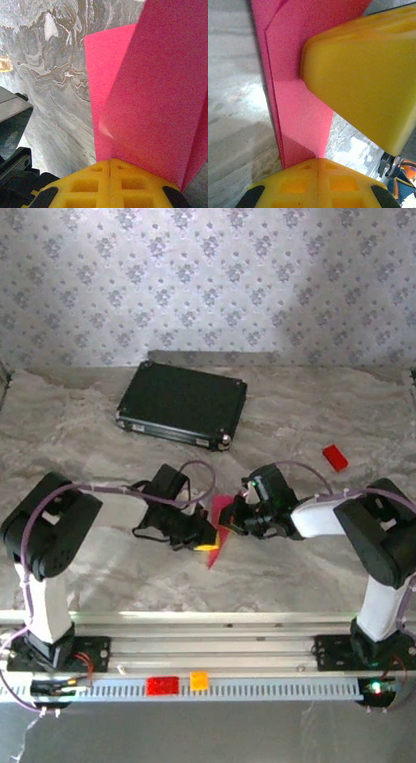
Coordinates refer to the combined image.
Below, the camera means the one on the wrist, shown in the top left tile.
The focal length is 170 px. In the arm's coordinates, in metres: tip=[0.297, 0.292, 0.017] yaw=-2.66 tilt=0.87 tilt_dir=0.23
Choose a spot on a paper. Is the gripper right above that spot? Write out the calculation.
Paper: pixel (155, 86)
Spot straight below the gripper: (115, 165)
Offset right in the image ≈ 0.030 m
Offset up in the image ≈ 0.049 m
Image right, in the arm's axes = (cos(yaw), sin(yaw)) = (cos(-2.66), sin(-2.66)) = (-0.886, -0.463)
Image up, in the arm's axes = (-sin(yaw), cos(yaw)) = (0.463, -0.886)
Move = offset right × image right + offset up × image up = 0.030 × (-0.886, -0.463) + 0.049 × (0.463, -0.886) = (-0.004, -0.057) m
Goal = tip + move = (0.297, 0.292) + (-0.004, -0.057) = (0.293, 0.235) m
Length of the move = √((-0.004)² + (-0.057)²) = 0.057 m
Lined up (within 0.02 m)? 0.057 ≥ 0.02, so no
